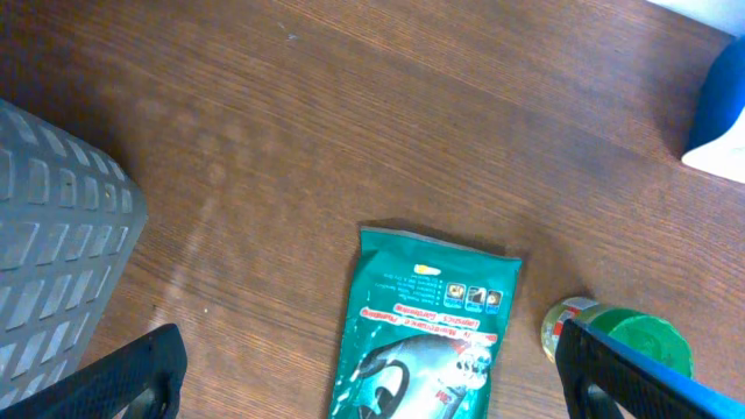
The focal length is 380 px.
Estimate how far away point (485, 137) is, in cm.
35.0
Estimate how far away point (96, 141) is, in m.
0.33
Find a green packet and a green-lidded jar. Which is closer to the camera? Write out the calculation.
Green packet: at (433, 286), depth ≈ 31.1 cm
Green-lidded jar: at (643, 331), depth ≈ 25.6 cm
Compare the depths: 25.6 < 31.1
Closer: green-lidded jar
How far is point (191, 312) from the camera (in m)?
0.32
